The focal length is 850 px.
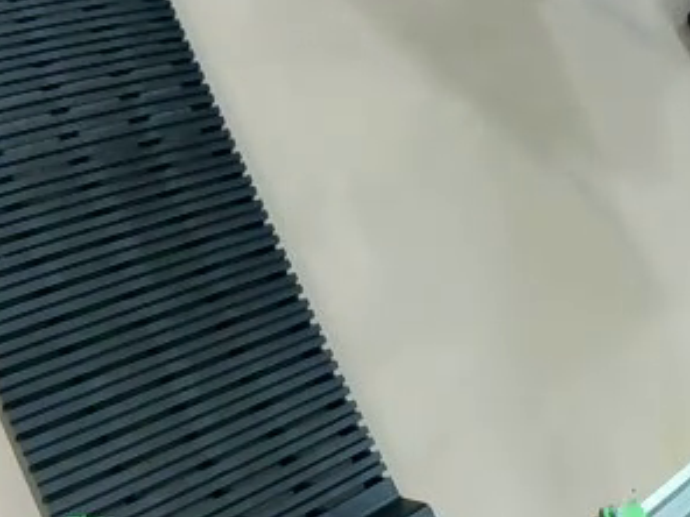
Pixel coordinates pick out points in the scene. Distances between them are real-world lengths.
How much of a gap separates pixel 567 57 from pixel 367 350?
353 mm

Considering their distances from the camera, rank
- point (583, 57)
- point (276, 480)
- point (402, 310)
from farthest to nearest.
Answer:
point (583, 57)
point (402, 310)
point (276, 480)

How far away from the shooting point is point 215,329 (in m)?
0.43

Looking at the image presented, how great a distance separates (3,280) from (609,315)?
16.89 inches

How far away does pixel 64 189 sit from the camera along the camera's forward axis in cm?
41.6

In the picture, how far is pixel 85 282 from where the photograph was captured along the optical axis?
40.5 cm

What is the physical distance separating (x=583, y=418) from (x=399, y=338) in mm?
156

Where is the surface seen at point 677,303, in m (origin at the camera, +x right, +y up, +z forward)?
(0.273, -0.036, 0.658)

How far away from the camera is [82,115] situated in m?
0.43

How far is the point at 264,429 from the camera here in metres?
0.42

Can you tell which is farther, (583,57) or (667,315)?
(583,57)

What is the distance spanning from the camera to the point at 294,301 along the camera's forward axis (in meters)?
0.46

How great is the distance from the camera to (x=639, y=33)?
2.539ft

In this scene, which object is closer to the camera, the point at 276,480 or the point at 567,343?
the point at 276,480

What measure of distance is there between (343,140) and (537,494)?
26.1cm

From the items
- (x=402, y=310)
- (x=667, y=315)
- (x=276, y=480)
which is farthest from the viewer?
(x=667, y=315)

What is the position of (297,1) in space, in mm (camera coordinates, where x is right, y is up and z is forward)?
(-33, 179, 569)

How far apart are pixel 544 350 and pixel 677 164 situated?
0.908ft

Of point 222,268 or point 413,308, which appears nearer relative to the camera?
point 222,268

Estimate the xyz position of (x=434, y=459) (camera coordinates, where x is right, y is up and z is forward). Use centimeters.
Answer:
(5.3, -12.0, 49.3)

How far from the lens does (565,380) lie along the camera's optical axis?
568 millimetres

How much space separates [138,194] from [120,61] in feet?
0.27

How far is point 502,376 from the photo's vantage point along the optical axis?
0.54 metres
